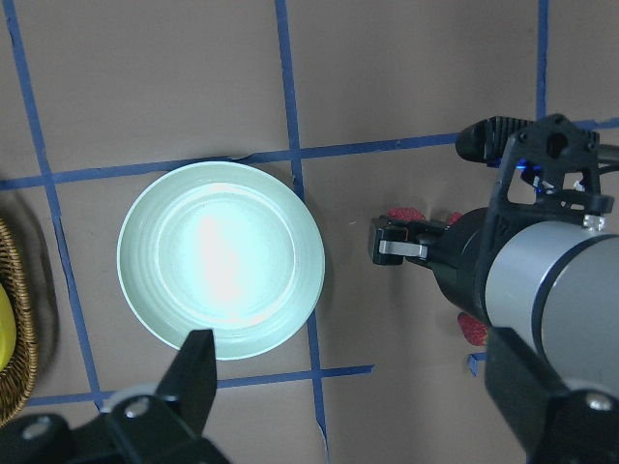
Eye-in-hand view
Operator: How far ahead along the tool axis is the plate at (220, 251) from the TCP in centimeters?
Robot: 28.7
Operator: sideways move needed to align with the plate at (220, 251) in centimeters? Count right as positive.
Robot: -11.5
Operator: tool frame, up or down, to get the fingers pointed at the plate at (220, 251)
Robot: down
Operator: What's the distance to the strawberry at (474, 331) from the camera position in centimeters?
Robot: 46.3
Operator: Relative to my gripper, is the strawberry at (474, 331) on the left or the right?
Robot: right
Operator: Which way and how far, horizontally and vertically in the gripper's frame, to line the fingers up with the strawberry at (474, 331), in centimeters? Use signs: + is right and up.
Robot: (14.3, -12.5)
